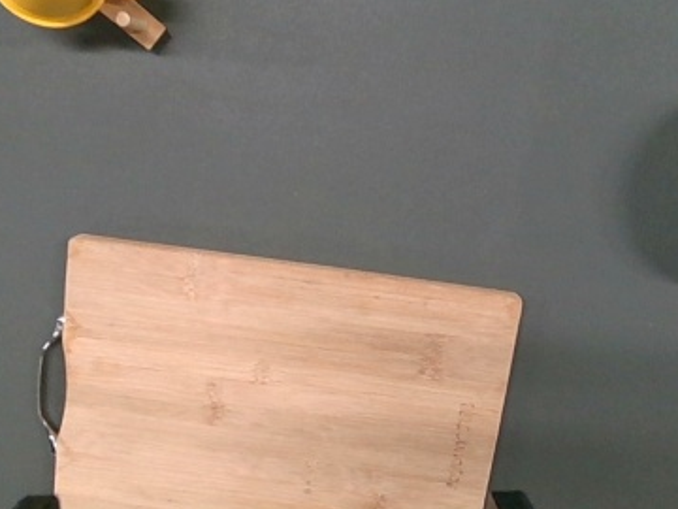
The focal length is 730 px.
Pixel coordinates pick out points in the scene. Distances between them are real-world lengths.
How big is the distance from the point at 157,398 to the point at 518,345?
274 mm

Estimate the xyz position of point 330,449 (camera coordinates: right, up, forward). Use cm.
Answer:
(-0.7, -14.8, 55.0)

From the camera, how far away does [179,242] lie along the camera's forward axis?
536mm

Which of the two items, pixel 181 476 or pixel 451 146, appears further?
pixel 181 476

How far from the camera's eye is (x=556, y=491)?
56.4 centimetres

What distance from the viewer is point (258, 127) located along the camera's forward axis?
1.711ft

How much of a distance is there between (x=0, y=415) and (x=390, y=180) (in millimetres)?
353

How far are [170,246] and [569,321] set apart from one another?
29.9 centimetres

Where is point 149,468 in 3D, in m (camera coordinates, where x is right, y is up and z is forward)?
(-0.146, -0.165, 0.557)

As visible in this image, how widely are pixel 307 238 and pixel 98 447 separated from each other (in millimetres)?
229

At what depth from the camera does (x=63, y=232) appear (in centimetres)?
53.6

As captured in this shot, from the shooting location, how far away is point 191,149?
52.5 centimetres

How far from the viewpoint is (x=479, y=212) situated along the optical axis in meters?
0.529

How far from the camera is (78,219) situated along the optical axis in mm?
534

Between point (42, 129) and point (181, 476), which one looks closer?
point (42, 129)

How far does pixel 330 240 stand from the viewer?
0.534 meters

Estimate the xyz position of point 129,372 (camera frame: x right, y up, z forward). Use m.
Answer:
(-0.158, -0.088, 0.544)

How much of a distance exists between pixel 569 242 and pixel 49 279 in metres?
0.385

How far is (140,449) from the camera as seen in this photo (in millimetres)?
555

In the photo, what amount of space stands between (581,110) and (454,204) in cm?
10.9
